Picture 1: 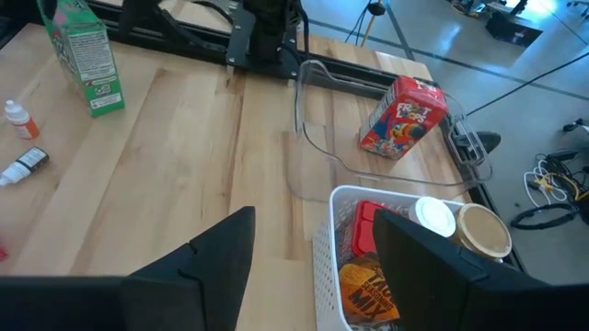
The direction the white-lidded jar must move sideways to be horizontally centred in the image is left.
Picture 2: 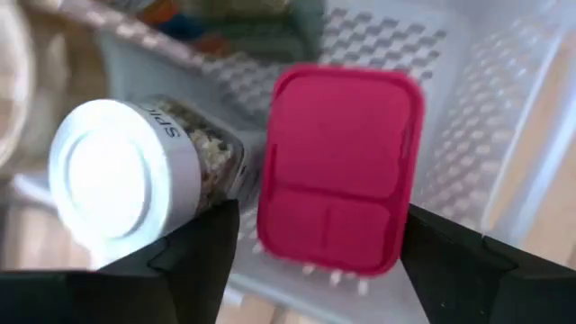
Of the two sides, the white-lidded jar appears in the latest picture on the left.
